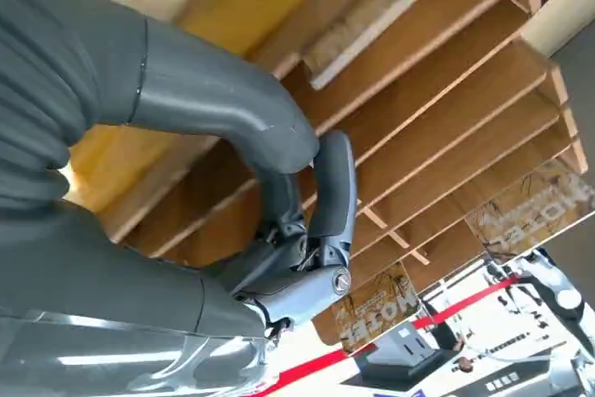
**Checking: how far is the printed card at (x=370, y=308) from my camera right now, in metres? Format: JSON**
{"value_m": 0.217}

